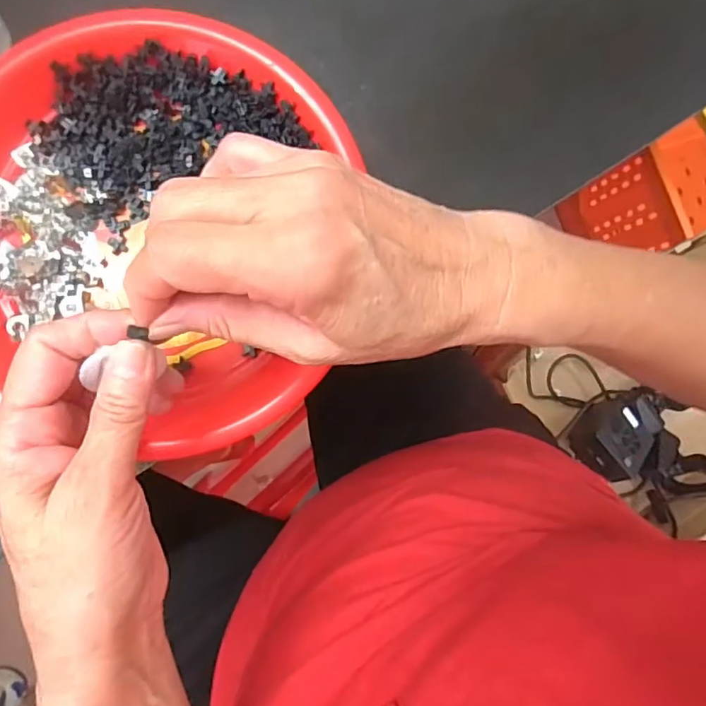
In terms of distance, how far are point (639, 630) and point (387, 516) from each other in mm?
169

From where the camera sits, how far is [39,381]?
198mm

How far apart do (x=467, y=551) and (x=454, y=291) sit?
0.178 metres

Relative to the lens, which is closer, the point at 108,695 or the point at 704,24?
the point at 108,695

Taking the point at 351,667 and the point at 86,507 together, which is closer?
the point at 86,507

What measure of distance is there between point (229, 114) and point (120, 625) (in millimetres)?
254

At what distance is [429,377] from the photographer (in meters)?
0.541

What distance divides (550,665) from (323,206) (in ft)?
0.635

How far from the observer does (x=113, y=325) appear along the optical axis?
0.673 feet

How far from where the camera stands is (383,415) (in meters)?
0.545

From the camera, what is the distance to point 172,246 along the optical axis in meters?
0.162

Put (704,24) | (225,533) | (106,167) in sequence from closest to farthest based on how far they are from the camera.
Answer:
(106,167) → (704,24) → (225,533)

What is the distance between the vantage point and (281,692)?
0.279 m

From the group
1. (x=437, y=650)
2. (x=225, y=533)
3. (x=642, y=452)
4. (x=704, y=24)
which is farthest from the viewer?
(x=642, y=452)

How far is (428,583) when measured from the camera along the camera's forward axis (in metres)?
0.295

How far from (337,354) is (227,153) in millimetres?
85

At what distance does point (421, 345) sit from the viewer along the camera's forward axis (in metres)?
0.194

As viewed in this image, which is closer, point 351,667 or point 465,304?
point 465,304

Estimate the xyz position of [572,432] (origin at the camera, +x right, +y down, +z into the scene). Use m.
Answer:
(0.280, 0.102, 0.715)

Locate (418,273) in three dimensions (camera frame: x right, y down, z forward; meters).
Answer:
(0.021, -0.026, 0.181)

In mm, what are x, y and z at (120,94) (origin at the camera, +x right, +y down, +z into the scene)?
(-127, -141, 289)

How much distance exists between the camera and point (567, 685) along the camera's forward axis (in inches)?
8.15

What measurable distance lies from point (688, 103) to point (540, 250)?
21.7cm
